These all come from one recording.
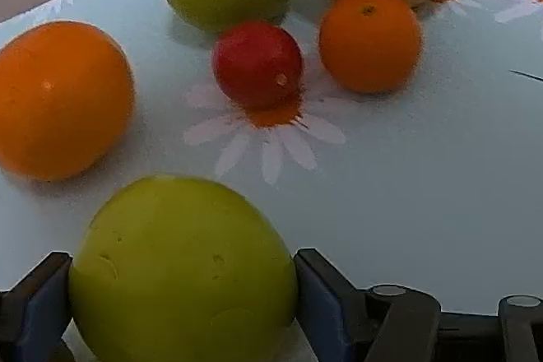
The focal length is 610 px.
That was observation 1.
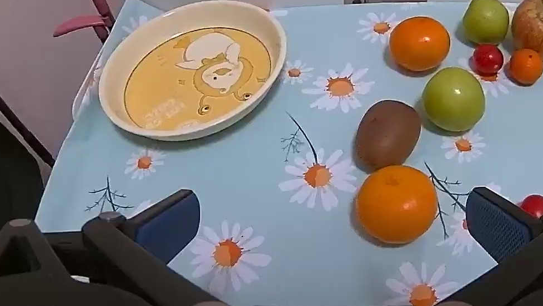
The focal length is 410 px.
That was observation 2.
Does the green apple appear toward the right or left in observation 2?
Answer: right
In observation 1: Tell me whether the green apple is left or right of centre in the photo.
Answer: left
